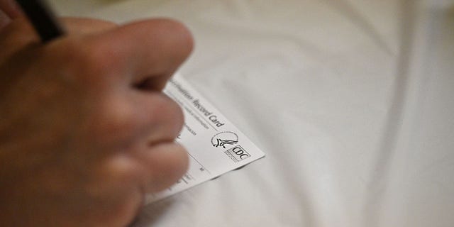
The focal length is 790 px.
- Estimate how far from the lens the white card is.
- Roughly 14.9 in.
